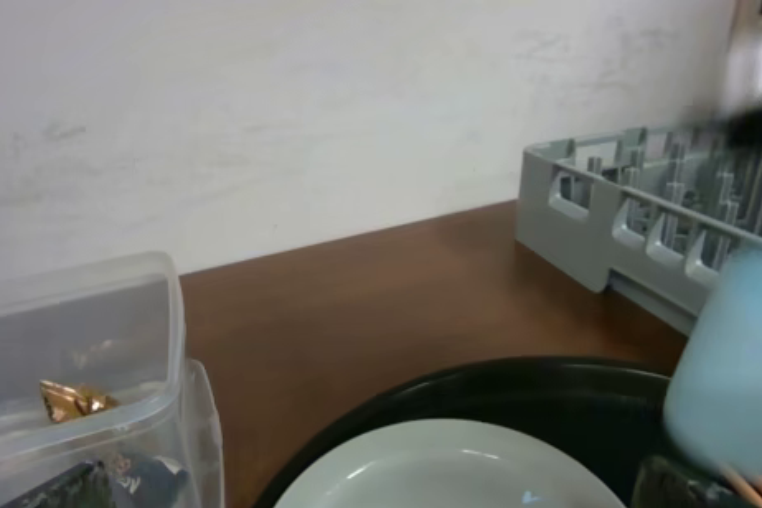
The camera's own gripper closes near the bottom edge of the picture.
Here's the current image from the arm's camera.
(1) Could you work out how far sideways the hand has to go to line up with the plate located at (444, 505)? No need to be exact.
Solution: Right by 0.04 metres.
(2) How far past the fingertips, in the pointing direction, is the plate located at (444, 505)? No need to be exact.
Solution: 0.15 metres.
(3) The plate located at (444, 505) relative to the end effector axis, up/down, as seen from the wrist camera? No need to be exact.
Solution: Down by 0.16 metres.
